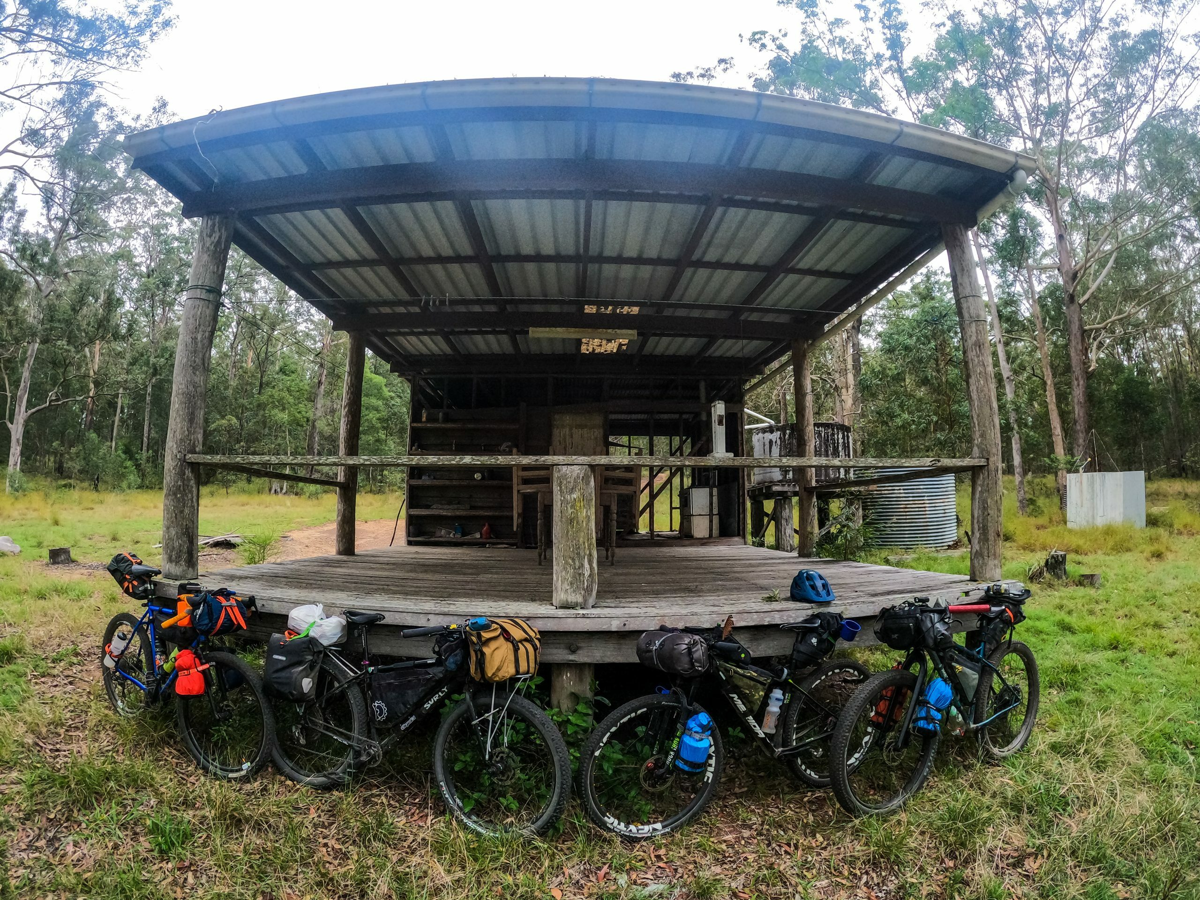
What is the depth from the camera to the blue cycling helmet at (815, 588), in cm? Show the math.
Opposite edges: (789, 595), (835, 595)
Physical size across the view ≈ 28.4 cm
Size in the image = 835 − 789 = 46 px
Focal length ≈ 620 px
Distance = focal length × physical size ÷ size in the image = 620 × 28.4 ÷ 46 = 382.8 cm
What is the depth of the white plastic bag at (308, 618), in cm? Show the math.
Opposite edges: (288, 616), (325, 616)
Physical size across the view ≈ 20.2 cm
Size in the image = 325 − 288 = 37 px
Distance = focal length × physical size ÷ size in the image = 620 × 20.2 ÷ 37 = 338.5 cm
